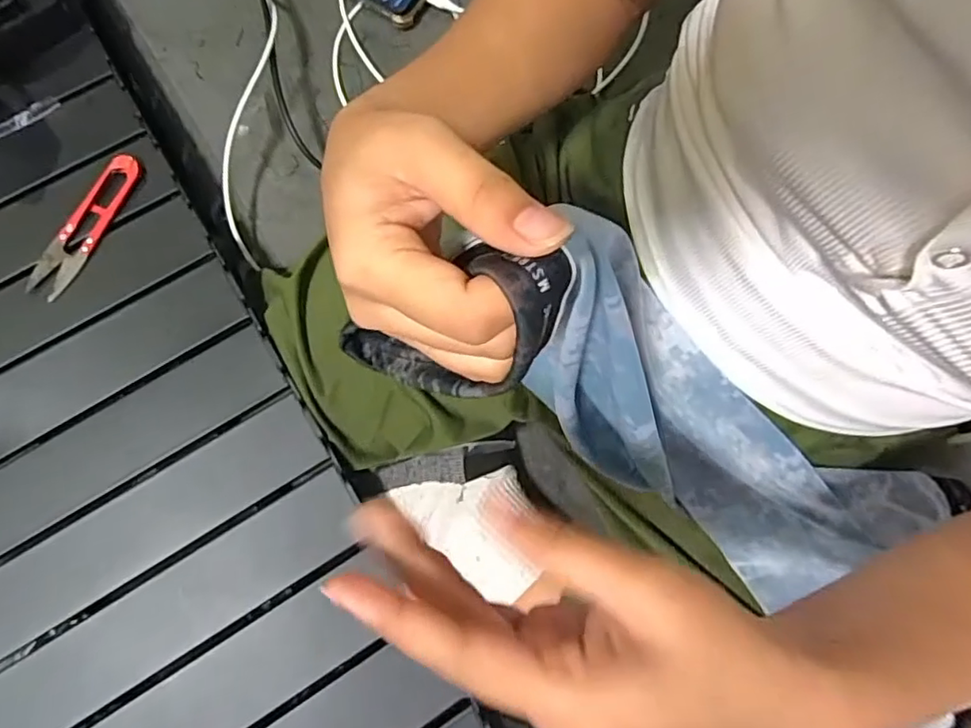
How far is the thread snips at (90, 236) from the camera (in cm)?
43.5
